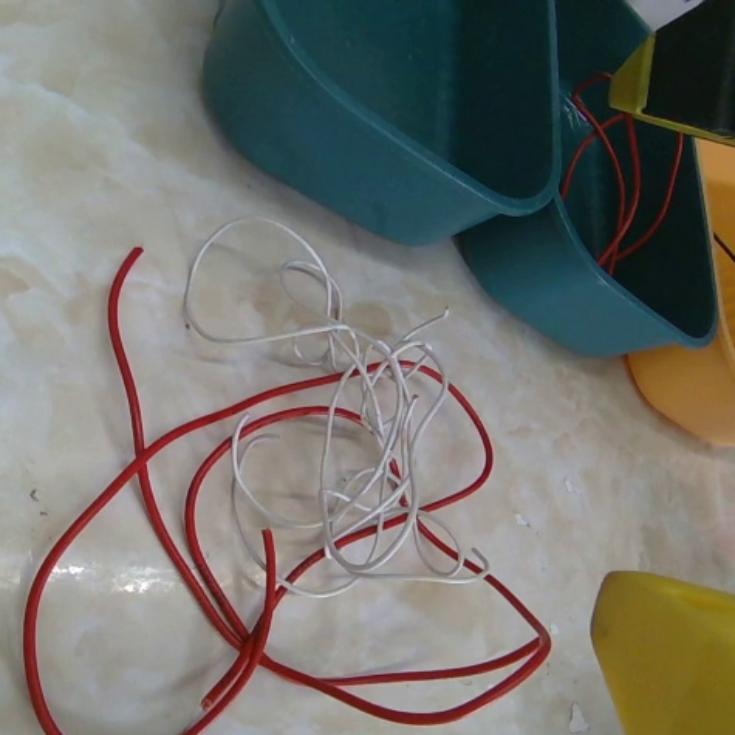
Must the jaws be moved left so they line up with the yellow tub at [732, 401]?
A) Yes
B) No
B) No
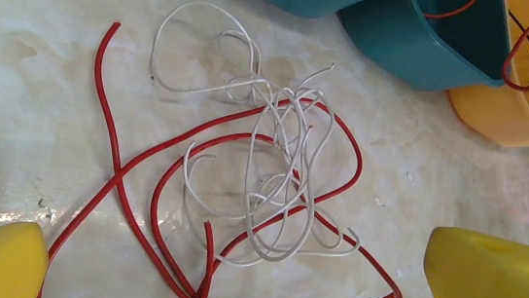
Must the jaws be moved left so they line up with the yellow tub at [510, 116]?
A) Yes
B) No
B) No
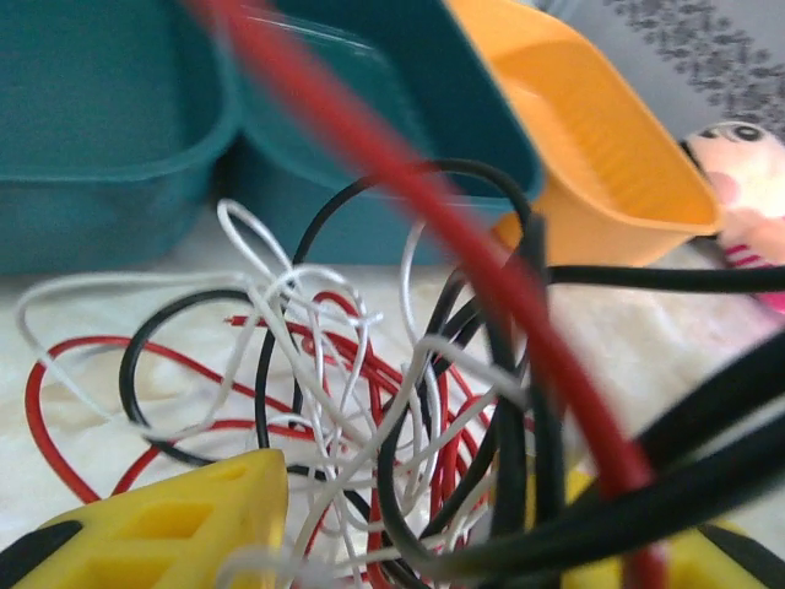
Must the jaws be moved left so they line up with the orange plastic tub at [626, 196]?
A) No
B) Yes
A) No
